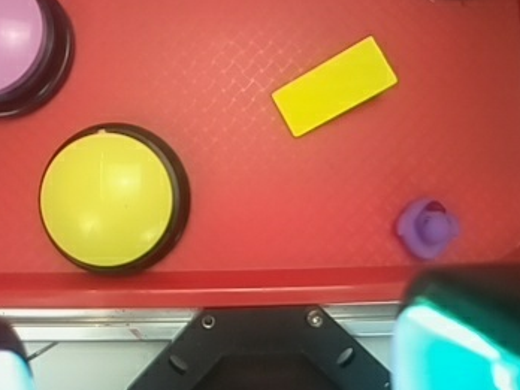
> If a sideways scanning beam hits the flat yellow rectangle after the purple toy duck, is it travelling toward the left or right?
left
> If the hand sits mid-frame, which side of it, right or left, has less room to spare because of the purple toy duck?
right
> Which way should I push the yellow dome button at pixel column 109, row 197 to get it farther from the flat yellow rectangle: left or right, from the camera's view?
left
